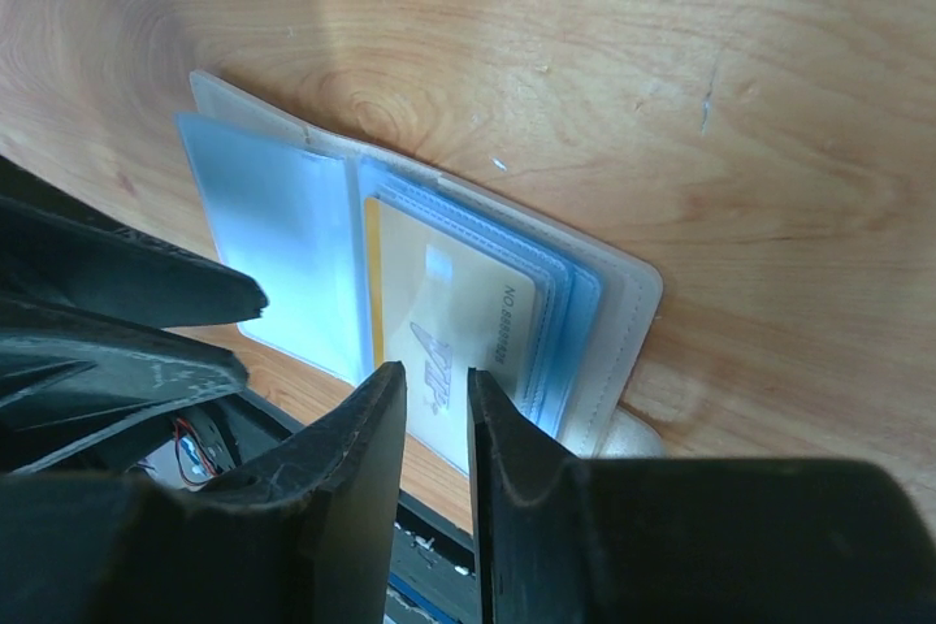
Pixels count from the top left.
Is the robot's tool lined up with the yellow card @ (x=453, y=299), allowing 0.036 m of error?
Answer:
Yes
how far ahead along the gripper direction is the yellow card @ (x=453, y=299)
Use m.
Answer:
Around 0.011 m
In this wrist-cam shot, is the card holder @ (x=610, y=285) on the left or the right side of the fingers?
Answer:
Right
